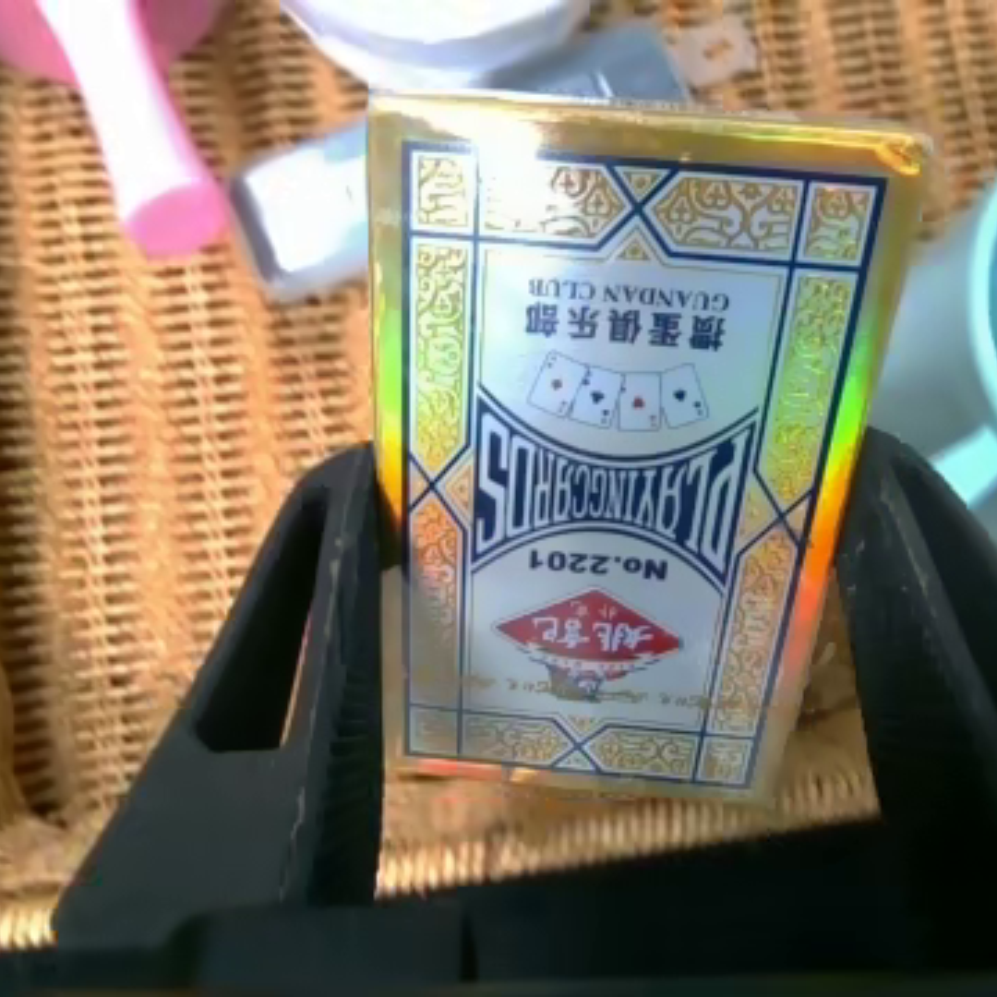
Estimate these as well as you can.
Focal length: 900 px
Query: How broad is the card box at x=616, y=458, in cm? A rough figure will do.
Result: Roughly 6 cm.
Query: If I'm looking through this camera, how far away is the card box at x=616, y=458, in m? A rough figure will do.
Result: 0.11 m from the camera.
